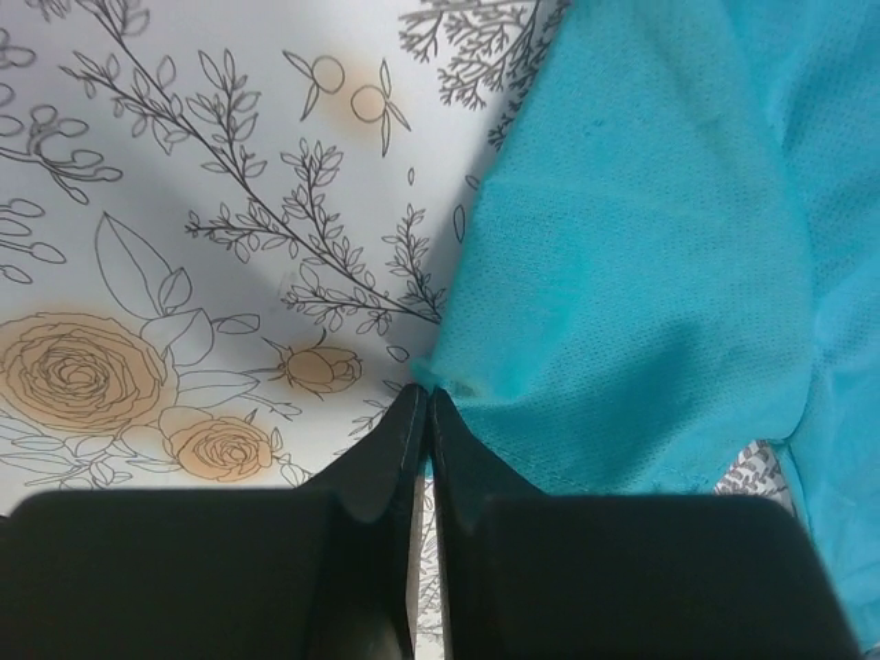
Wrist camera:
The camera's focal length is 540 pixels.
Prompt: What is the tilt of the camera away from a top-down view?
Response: Roughly 40 deg.

